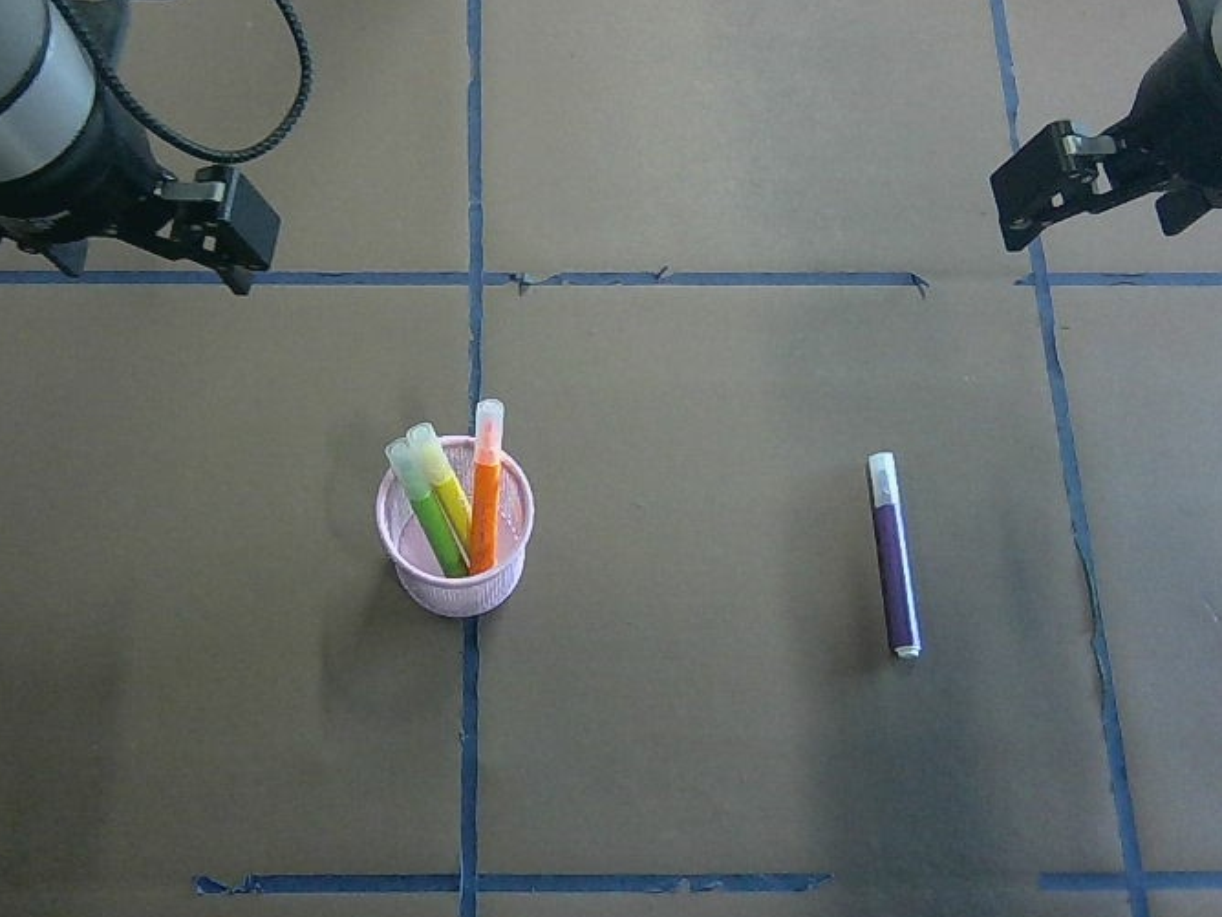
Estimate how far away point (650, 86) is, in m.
0.955
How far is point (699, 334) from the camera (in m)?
0.883
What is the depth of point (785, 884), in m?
0.759
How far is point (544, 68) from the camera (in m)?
0.963
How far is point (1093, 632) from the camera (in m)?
0.815
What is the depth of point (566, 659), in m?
0.803
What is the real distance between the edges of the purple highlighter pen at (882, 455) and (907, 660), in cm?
13.5
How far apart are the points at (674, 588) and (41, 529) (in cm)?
41.0
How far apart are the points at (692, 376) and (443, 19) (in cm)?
34.2
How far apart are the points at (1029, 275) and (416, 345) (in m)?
0.432
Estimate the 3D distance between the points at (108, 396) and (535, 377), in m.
0.288
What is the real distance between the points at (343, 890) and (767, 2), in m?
0.707
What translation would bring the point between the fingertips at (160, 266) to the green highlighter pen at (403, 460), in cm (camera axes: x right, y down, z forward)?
12.2, 10.3, 6.8
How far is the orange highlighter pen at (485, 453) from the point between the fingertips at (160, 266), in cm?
20.8
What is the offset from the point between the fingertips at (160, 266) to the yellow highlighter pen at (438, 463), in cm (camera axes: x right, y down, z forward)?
14.1, 10.5, 7.8
